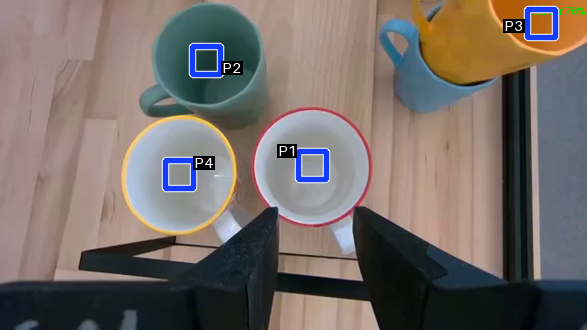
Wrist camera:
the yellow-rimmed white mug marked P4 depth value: 11 inches
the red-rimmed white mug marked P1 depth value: 13 inches
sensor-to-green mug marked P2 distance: 12 inches
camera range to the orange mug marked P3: 9 inches
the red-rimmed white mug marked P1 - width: 3 inches
